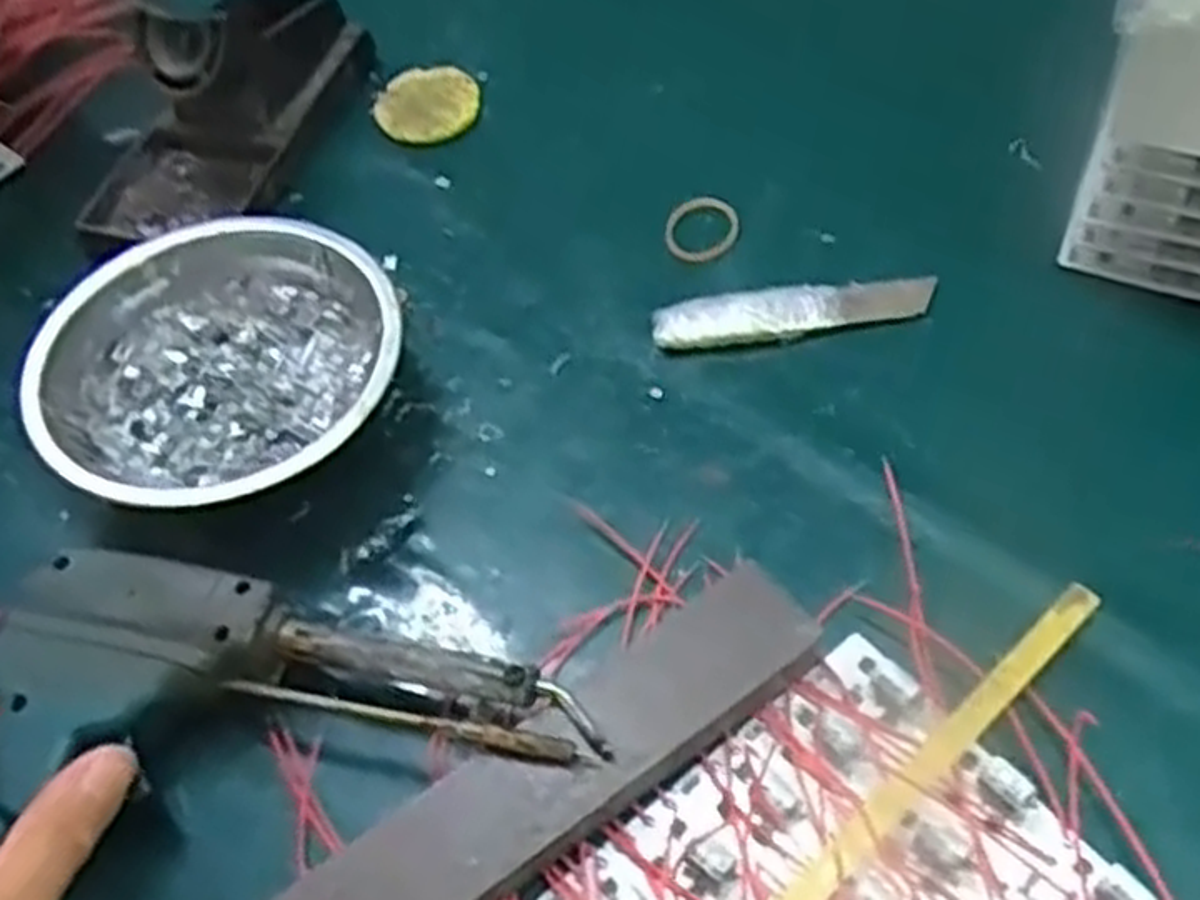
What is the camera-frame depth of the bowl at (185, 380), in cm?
43.7
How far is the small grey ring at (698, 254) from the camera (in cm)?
48.0
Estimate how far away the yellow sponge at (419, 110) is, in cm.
53.7
